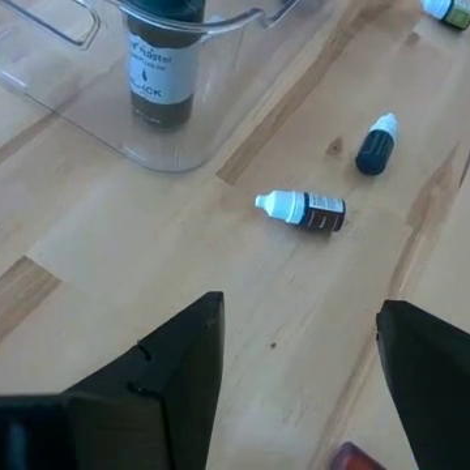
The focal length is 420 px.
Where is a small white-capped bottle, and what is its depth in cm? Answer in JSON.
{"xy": [313, 210], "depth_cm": 22.8}
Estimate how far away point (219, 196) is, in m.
0.238
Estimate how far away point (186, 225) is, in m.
0.226
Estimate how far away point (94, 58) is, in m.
0.258
